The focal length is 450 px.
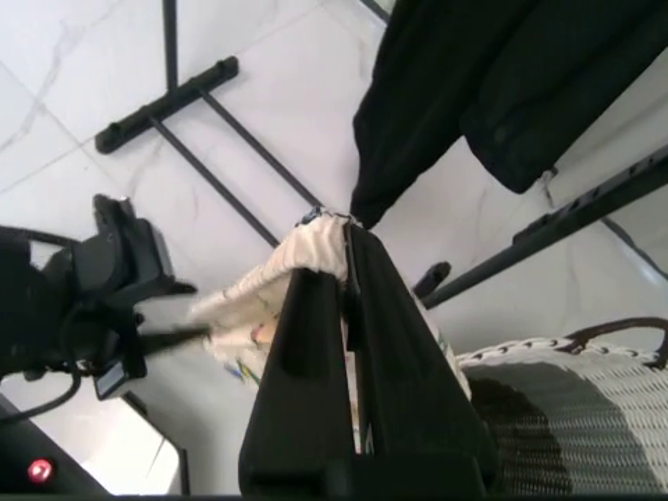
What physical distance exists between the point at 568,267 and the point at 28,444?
1237mm

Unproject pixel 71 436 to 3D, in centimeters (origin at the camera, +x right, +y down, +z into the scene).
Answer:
(-33.8, 23.9, 55.2)

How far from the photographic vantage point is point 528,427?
885 millimetres

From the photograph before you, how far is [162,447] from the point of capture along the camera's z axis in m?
0.575

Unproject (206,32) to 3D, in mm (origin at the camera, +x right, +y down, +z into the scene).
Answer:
(-333, -569, 1151)

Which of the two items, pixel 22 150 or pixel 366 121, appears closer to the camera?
pixel 366 121

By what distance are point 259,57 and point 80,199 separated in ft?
1.929

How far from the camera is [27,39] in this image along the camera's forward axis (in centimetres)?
99.0

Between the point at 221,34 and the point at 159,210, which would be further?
the point at 221,34

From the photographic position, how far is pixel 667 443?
69.6 centimetres

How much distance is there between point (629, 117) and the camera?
1.087 meters

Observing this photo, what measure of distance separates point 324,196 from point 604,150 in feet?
2.235

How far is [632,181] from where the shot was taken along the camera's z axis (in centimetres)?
46.1

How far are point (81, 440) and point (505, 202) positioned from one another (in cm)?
110.7

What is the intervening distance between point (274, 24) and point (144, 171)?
1.900 ft

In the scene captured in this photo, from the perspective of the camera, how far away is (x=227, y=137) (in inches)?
41.78

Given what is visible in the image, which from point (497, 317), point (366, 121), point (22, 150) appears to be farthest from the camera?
point (497, 317)

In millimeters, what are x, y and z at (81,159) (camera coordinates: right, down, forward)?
(-546, -197, 932)

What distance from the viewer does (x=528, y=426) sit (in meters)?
0.885

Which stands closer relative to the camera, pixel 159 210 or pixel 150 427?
pixel 150 427

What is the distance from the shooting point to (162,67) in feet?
3.524

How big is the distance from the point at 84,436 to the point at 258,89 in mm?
881

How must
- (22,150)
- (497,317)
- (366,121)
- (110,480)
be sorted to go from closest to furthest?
(110,480)
(366,121)
(22,150)
(497,317)
